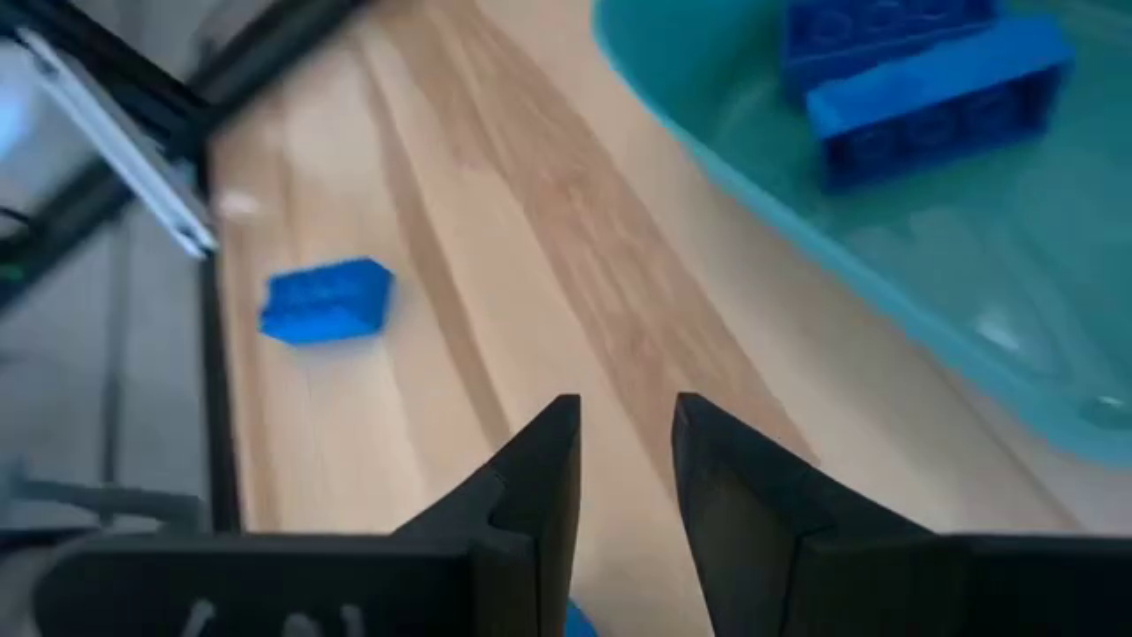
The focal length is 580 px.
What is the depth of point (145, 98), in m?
0.390
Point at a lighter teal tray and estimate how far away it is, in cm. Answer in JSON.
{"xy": [980, 246], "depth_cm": 16.9}
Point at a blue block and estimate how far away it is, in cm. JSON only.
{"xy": [328, 301], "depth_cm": 26.4}
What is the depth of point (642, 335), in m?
0.212
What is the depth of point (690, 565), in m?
0.177
